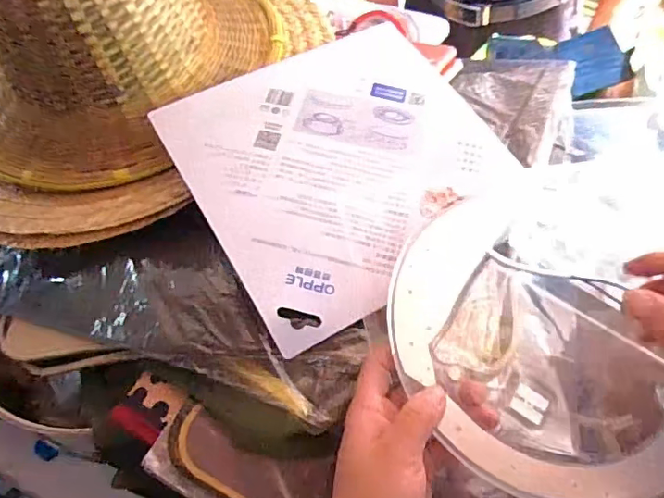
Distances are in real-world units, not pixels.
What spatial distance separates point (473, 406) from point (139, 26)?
1.324 ft

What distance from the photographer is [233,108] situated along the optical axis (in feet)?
1.52

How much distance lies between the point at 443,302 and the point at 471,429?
0.275ft

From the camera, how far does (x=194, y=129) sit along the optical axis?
1.481 feet

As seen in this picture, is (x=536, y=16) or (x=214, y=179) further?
(x=536, y=16)

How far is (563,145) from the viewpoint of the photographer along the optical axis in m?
0.51

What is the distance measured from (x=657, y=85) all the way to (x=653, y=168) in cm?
12.4

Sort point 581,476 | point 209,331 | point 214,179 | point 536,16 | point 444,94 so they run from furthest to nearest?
point 536,16 > point 444,94 > point 214,179 > point 209,331 > point 581,476

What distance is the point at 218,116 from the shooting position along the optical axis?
0.46 meters

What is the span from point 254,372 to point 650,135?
417 mm

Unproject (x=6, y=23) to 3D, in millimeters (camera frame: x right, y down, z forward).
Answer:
(-272, -188, 448)

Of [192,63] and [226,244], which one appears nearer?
[226,244]

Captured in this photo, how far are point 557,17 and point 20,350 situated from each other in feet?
3.56

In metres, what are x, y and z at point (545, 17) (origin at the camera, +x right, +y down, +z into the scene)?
(0.427, -0.463, 1.073)

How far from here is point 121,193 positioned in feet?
1.55

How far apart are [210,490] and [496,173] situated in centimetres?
32.6

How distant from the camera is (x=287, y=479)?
13.69 inches

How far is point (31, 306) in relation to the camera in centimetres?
47.3

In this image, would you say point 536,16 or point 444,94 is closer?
point 444,94

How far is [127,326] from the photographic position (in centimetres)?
40.7

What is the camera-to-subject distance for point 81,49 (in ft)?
1.47

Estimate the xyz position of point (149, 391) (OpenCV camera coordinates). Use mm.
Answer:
(-133, 103, 390)

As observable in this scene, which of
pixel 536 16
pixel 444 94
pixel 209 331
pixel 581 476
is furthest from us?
pixel 536 16
